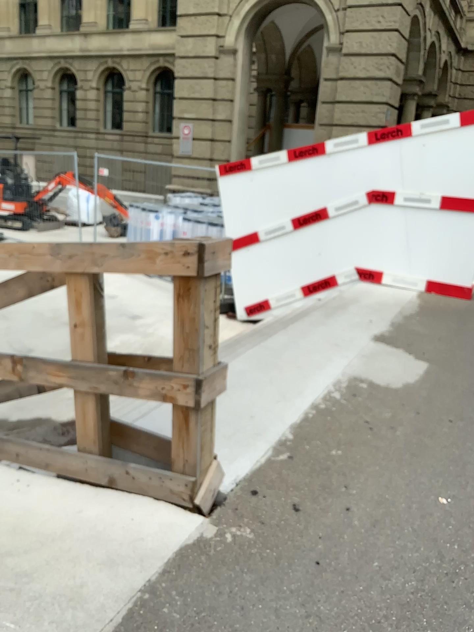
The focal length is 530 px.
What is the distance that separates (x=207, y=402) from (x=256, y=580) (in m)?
0.66

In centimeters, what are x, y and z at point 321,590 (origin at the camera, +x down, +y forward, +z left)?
(95, 184, -29)

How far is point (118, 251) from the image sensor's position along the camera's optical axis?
6.66 feet

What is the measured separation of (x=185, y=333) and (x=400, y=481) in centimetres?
128

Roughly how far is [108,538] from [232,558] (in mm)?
472

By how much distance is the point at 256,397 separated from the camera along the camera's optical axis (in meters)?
3.21

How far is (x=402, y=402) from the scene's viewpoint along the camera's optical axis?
332 centimetres

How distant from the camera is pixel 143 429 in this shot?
2.45m

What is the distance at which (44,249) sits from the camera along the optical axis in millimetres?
2234

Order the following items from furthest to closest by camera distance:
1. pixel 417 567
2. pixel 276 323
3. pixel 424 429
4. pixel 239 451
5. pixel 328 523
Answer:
pixel 276 323 → pixel 424 429 → pixel 239 451 → pixel 328 523 → pixel 417 567

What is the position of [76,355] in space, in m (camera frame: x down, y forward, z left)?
(0.18, 2.33, 0.71)

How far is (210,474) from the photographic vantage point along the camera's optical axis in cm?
222

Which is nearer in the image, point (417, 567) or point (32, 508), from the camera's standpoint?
point (417, 567)

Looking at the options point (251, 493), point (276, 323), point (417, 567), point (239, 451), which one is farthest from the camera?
point (276, 323)

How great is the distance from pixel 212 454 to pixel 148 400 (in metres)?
0.36

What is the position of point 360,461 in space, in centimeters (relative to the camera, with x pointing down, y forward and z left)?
(73, 263, -61)

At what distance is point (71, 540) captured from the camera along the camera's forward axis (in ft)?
6.54

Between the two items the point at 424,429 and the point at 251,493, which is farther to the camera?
the point at 424,429

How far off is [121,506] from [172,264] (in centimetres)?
104

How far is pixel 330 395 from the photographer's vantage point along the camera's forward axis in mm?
3348

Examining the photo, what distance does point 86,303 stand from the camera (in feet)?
7.36

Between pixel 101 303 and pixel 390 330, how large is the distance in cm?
303

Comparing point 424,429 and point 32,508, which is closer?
point 32,508
